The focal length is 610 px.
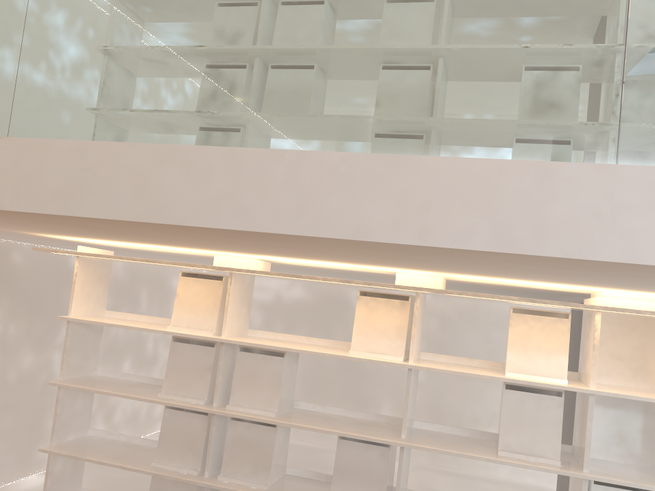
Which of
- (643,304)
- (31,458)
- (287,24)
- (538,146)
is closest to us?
(538,146)

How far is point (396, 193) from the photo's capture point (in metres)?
1.50

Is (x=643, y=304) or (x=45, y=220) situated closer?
(x=45, y=220)

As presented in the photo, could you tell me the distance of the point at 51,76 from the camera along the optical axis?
1.95m

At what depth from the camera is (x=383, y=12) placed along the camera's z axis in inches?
66.2

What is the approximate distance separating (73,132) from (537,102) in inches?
54.1

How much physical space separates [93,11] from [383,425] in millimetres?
2113

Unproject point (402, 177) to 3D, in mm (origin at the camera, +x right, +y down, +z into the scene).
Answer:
(186, -168, 1503)

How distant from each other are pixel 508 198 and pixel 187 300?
1.98m

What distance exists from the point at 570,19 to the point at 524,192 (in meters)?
0.49

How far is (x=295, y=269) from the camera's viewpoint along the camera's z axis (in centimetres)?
377

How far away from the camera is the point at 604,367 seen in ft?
8.90

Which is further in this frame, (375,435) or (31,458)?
(31,458)

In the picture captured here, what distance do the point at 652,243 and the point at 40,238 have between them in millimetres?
3148

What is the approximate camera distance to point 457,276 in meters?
2.62

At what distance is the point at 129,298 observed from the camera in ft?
19.4

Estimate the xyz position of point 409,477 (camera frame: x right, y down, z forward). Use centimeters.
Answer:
(80, 229, 598)

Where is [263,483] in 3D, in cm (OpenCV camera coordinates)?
(-29, 110, 280)

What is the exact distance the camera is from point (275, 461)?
9.36 feet

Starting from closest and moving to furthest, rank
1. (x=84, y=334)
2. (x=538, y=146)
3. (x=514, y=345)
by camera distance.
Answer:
(x=538, y=146)
(x=514, y=345)
(x=84, y=334)

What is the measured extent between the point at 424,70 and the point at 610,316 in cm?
168

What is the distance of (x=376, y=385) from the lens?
6780mm

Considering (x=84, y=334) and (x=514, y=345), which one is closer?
(x=514, y=345)
